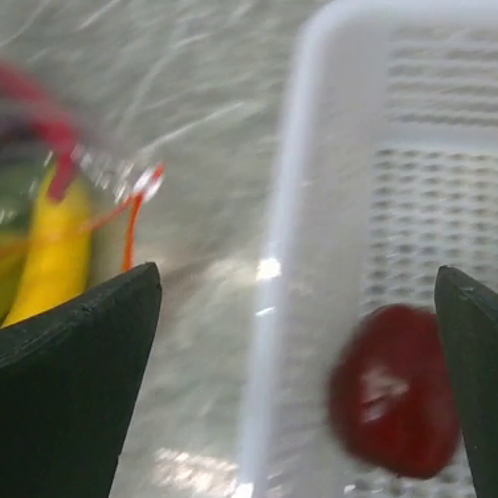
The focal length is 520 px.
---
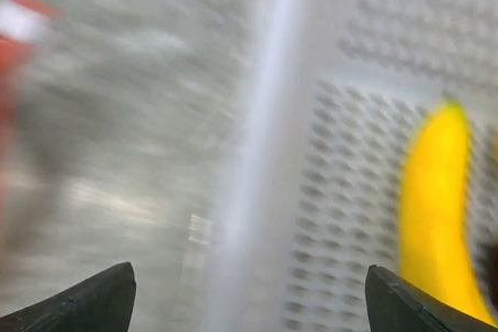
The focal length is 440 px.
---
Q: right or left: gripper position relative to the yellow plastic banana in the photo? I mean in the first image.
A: Right
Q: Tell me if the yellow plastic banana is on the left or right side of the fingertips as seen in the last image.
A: Right
